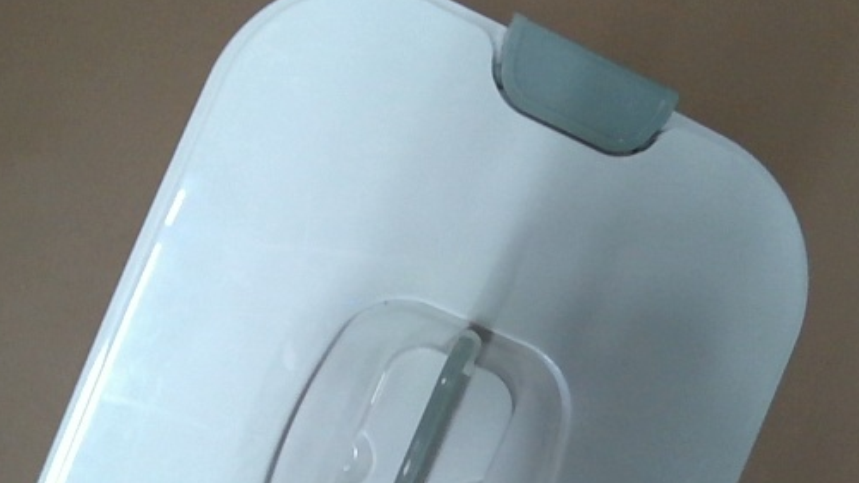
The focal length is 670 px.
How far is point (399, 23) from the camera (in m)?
0.233
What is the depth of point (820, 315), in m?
0.373
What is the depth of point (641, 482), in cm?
25.3
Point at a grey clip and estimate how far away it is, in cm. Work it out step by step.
Position in the image: (559, 83)
Edge pixels: (501, 54), (658, 131)
Size in the image = √((658 - 501)² + (131 - 54)²) = 175 px
Real size ≈ 6.3 cm
Depth = focal length · real size / size in the image = 670 · 6.3 / 175 = 24.1 cm
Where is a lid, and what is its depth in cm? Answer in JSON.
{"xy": [452, 332], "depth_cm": 24.4}
